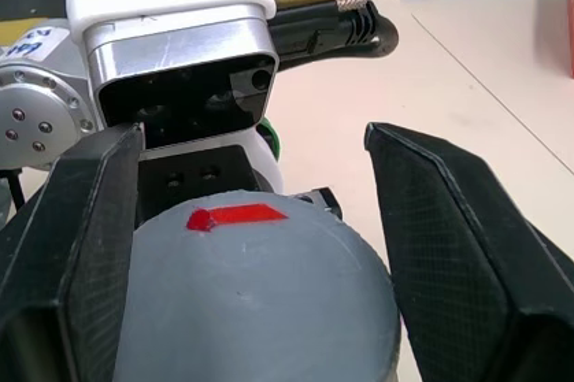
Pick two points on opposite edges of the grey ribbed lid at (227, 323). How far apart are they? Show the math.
Physical span: about 4.2 cm
Edge pixels: (123, 323), (399, 323)
Apparent span = 399 - 123 = 276 px
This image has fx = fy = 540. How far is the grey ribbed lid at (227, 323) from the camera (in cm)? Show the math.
Depth = focal length * physical span / apparent span = 540 * 4.2 / 276 = 8.2 cm
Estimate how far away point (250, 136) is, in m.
0.151
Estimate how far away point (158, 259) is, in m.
0.091
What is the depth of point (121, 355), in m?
0.080
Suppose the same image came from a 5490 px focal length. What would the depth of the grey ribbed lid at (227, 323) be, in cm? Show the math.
Depth = focal length * physical span / apparent span = 5490 * 4.2 / 276 = 83.5 cm
